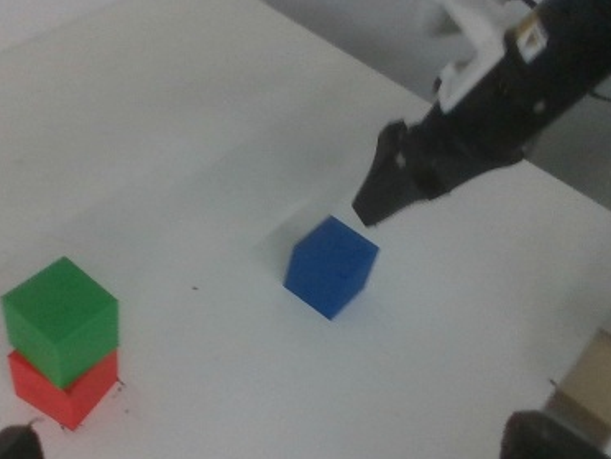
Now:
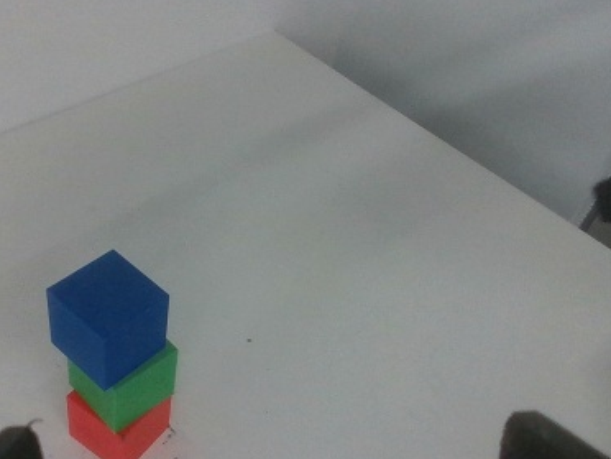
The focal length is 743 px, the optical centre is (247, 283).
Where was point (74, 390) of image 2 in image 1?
[16, 350]
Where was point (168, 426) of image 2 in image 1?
[117, 380]
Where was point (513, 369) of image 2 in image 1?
[459, 299]
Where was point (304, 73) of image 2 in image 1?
[239, 9]
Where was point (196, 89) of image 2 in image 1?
[127, 31]
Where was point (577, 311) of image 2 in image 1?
[519, 239]
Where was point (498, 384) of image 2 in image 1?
[445, 315]
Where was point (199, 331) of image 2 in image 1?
[144, 282]
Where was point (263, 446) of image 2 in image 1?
[215, 393]
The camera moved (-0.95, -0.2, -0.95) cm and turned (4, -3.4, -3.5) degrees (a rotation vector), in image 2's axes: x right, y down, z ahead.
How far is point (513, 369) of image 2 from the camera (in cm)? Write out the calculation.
Same point in image 1: (459, 299)
Lens distortion: small
Corrected for the turn = (459, 299) rotated by (-4, 3.4, 3.5) degrees = (506, 366)
Shift in x = 506 - 513 = -7 px, too small to triangulate
Estimated depth ~ 62.5 cm
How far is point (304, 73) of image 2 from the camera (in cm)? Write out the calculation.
Same point in image 1: (239, 9)
Lens distortion: small
Corrected for the turn = (239, 9) rotated by (-4, 3.4, 3.5) degrees = (298, 67)
Shift in x = 298 - 304 = -6 px, too small to triangulate
Estimated depth ~ 88.5 cm
